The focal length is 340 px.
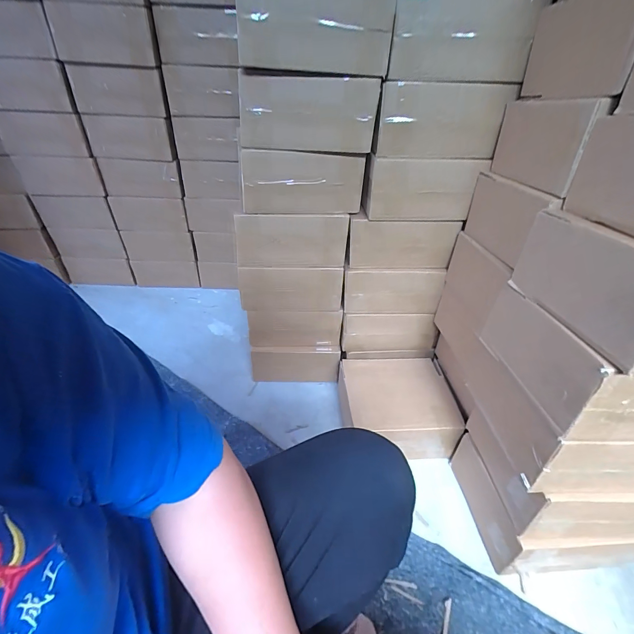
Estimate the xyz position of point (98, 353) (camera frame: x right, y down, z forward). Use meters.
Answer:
(-0.142, 0.023, 0.223)

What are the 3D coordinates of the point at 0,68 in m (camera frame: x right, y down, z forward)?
(-0.942, -0.740, 1.022)

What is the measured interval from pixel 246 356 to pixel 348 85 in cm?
76.6

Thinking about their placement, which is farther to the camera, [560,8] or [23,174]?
[23,174]

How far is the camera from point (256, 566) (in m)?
0.29

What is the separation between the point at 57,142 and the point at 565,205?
1428 millimetres

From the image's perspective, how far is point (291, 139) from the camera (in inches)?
25.55

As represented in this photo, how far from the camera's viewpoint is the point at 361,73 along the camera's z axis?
1.867 feet

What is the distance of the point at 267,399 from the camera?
0.98m

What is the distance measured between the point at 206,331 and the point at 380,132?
2.809 ft

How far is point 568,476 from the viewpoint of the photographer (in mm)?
507

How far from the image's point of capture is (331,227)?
0.76 metres

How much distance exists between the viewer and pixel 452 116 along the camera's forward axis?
0.64m

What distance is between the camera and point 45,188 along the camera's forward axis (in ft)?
3.93

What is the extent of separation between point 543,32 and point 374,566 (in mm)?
800

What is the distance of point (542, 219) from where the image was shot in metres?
0.51

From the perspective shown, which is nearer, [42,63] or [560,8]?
[560,8]

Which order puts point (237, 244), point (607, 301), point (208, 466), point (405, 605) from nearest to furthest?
1. point (208, 466)
2. point (607, 301)
3. point (405, 605)
4. point (237, 244)

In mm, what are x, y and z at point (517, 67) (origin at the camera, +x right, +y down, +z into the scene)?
(374, -465, 639)

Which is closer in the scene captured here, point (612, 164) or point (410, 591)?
point (612, 164)

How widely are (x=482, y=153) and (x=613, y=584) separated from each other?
2.830 feet

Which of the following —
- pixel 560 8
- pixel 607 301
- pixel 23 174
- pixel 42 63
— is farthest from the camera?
pixel 23 174

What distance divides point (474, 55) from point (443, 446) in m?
0.79
